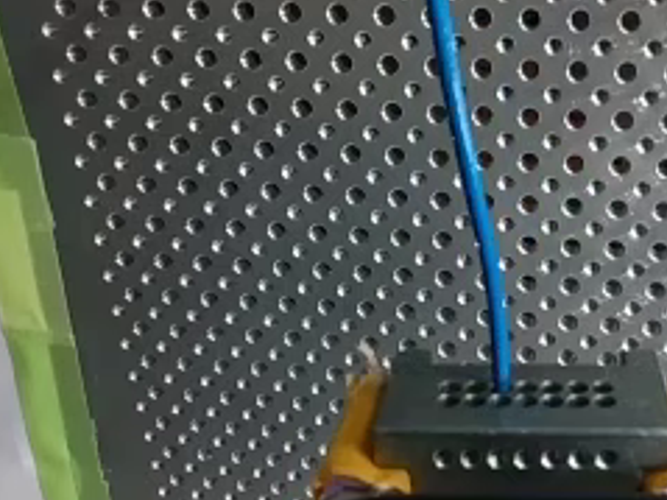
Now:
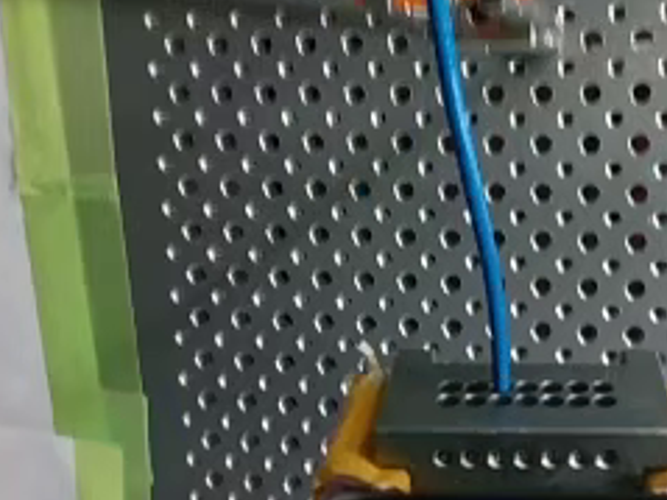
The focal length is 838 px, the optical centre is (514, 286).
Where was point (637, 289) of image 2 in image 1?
[533, 19]
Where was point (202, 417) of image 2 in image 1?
[94, 161]
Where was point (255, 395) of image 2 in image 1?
[145, 137]
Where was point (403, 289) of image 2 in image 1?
[287, 21]
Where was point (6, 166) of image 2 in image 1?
out of view
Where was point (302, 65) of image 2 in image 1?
out of view
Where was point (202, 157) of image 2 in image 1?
out of view
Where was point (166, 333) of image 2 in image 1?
[42, 72]
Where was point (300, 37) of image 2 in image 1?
out of view
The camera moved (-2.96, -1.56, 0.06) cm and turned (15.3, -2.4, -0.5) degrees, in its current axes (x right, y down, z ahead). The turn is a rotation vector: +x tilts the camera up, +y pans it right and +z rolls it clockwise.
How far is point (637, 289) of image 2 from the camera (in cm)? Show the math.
Same point in image 1: (533, 19)
Lens distortion: small
Without the rotation = (533, 19) rotated by (-15.3, 2.4, 0.5) degrees = (568, 251)
Shift in x = 568 - 637 = -69 px
Pixels from centre = 568 - 514 = 54 px
Depth = (focal length * move right - pixels from centre * move ahead) / shift = (838 * (-2.96) - 54 * 0.06) / (-69) = (-2480.48 - 3.24) / (-69) = -2483.72 / (-69) = 36.0 cm
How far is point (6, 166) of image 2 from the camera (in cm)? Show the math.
Same point in image 1: out of view, so can't triangulate
Estimated depth ≈ 39.1 cm
